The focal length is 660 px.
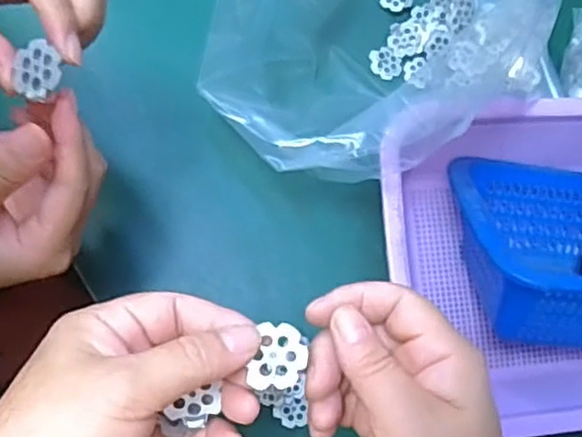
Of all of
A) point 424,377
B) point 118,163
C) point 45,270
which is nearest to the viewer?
point 424,377

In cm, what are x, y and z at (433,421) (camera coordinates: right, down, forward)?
(5.3, 7.6, 23.5)

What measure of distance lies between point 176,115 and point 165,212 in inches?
2.83

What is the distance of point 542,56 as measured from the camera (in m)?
0.54

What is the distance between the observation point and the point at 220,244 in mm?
489

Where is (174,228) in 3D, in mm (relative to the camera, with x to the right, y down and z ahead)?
(-84, 9, 489)

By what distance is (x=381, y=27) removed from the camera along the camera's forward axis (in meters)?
0.53

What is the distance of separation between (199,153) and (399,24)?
0.19m

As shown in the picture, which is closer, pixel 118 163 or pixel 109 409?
pixel 109 409

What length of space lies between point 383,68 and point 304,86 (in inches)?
2.78

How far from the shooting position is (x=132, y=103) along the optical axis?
49.5 cm

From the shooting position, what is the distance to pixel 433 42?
532 millimetres

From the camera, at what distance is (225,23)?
1.402ft

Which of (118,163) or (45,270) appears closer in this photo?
(45,270)

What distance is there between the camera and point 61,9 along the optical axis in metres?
0.29

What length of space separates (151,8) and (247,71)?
110 mm

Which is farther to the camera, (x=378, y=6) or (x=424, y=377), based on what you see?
(x=378, y=6)

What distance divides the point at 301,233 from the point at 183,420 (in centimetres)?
25.2

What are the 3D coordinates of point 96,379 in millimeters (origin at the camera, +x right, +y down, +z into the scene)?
(-64, 54, 220)

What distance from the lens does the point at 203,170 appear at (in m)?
0.49

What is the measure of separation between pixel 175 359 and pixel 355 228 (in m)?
0.28

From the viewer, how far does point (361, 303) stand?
272mm

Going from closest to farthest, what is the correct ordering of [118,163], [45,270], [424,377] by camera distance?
[424,377], [45,270], [118,163]
